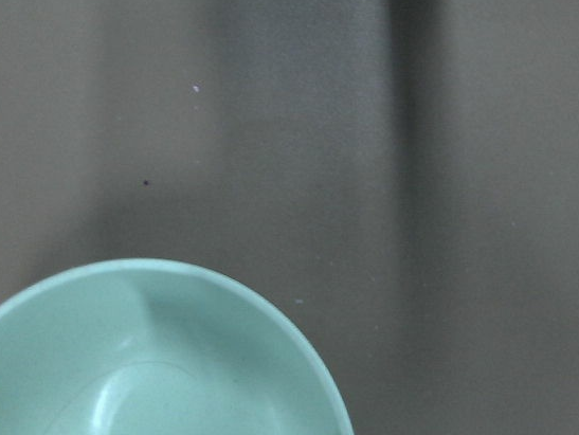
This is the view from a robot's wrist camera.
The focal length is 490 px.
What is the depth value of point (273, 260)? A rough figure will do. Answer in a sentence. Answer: I'd say 20 cm.
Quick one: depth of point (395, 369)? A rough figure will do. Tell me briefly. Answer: Approximately 19 cm.
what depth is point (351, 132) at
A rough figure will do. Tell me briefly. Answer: Estimated at 20 cm.
